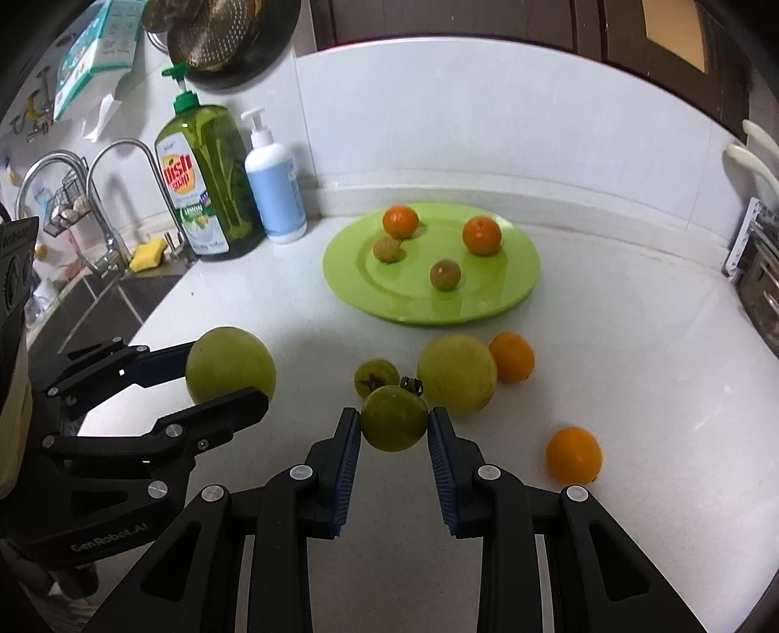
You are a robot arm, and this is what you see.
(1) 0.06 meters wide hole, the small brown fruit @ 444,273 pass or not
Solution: yes
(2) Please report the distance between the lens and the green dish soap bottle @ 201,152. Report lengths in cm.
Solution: about 25.1 centimeters
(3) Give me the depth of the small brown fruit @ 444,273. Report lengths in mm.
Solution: about 255 millimeters
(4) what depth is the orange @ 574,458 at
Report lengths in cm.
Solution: about 13.6 centimeters
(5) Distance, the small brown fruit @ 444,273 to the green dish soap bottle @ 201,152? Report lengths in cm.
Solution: about 31.5 centimeters
